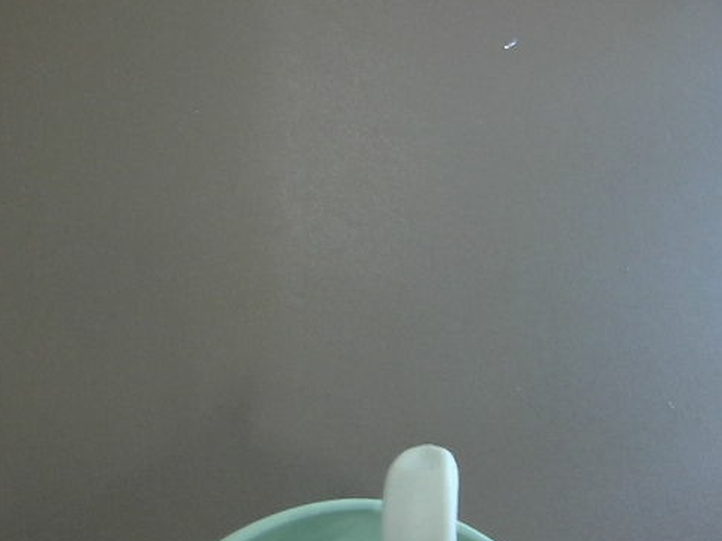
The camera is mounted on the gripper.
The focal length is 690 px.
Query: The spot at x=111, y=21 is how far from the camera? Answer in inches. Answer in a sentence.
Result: The distance between the lens and the spot at x=111, y=21 is 11.1 in.
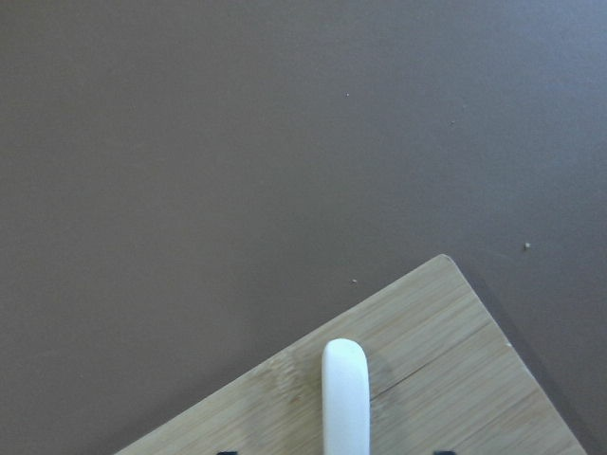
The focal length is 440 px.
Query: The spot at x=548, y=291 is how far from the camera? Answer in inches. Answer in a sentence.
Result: The distance between the lens and the spot at x=548, y=291 is 8.0 in.
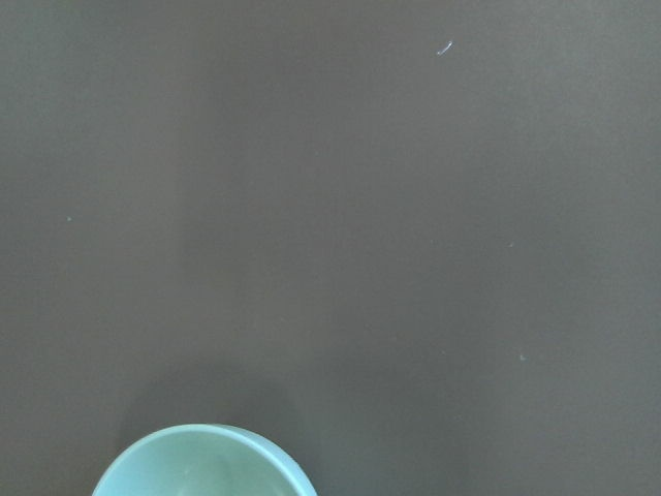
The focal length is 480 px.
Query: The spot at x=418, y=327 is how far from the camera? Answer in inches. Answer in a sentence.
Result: The distance between the lens and the spot at x=418, y=327 is 10.8 in.
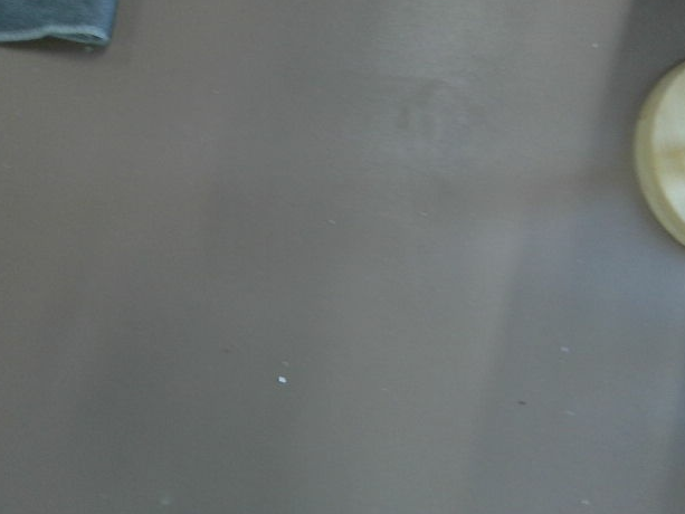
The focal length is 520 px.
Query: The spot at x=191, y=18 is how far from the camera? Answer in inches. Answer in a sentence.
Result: The distance between the lens and the spot at x=191, y=18 is 13.6 in.
